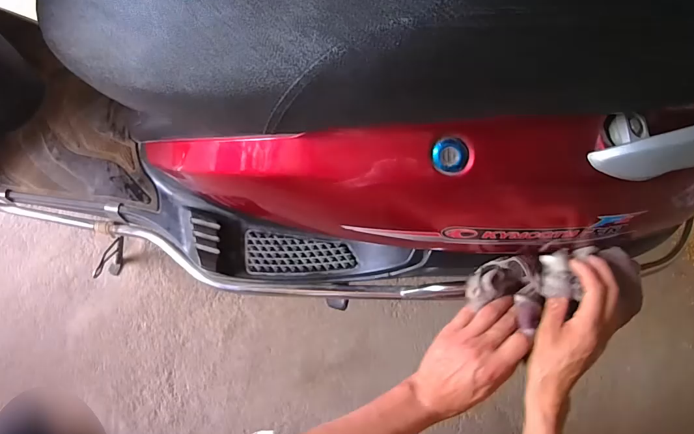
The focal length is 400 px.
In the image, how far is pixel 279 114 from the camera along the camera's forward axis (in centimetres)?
26.2

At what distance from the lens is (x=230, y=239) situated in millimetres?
505

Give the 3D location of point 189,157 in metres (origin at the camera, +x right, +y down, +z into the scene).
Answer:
(-0.196, -0.076, 0.473)

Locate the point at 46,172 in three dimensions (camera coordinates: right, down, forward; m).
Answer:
(-0.536, -0.086, 0.573)

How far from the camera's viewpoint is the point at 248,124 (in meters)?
0.28

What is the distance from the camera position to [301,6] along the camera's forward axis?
21.4 centimetres

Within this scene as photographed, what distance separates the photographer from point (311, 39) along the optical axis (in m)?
0.22

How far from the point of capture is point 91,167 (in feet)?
1.88

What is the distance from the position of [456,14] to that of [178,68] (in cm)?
19.3

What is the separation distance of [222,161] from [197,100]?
0.671ft

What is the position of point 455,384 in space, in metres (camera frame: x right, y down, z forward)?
(0.113, 0.160, 0.361)

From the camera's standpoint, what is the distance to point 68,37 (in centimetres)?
28.0

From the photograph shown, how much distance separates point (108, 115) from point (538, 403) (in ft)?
2.50

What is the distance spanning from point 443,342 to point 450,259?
0.337ft

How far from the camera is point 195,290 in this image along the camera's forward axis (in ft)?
2.60

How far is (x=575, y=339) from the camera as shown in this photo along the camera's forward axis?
31.7 centimetres
